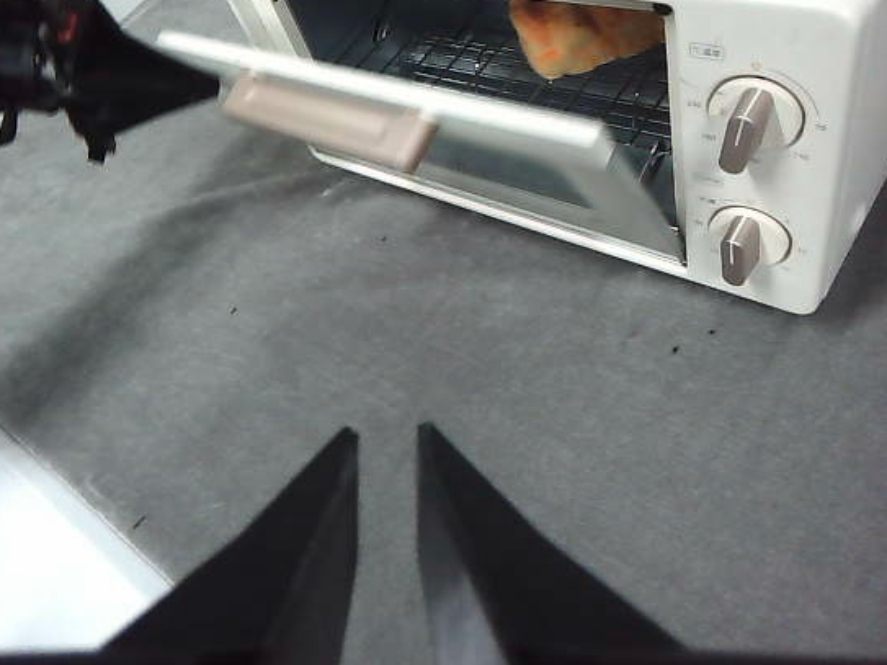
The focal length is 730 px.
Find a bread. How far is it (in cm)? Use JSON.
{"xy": [582, 35], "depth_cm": 36.5}
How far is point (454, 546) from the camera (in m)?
0.09
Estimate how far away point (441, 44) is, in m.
0.58
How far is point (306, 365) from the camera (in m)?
0.48
